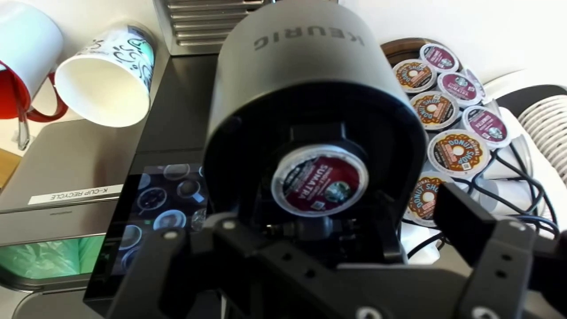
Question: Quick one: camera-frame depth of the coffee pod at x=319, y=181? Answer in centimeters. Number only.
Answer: 16.6

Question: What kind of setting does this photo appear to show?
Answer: It looks like a coffee station with a coffee machine, cups and pods.

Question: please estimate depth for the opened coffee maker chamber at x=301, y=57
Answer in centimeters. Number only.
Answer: 14.6

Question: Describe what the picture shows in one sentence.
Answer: A black gripper is in front of an open Keurig coffee maker holding a Sumatra pod, with cups on the left and more pods on the right.

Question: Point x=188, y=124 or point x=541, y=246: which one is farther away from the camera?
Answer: point x=188, y=124

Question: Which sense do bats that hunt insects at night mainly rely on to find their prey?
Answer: They mainly rely on hearing, using echoes of their own calls.

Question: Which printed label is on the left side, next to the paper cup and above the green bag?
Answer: The K-Cup Recycle label

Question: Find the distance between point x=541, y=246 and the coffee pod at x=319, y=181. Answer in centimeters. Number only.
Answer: 9.1

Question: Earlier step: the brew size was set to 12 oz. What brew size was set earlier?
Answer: 12 oz

